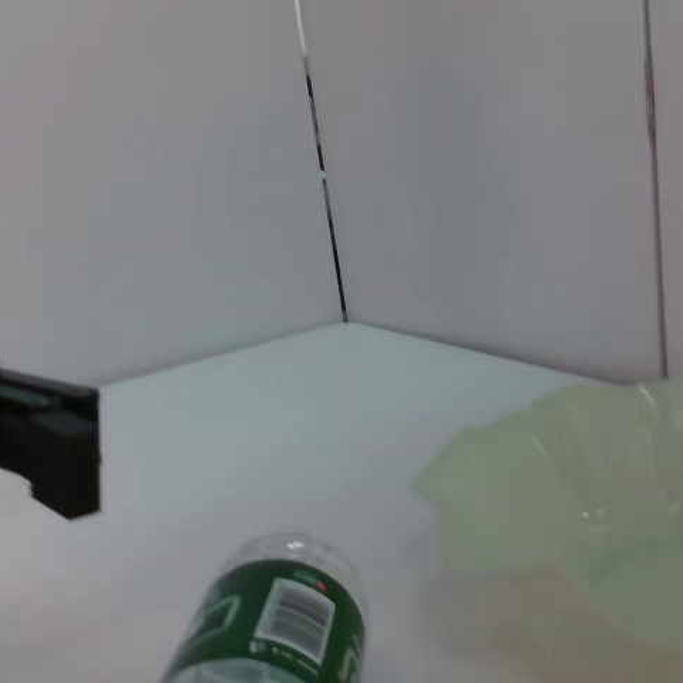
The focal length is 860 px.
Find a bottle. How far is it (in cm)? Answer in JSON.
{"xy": [281, 618], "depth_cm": 26.2}
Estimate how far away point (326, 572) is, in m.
0.29
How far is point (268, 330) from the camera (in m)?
0.85
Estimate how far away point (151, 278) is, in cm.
78.7
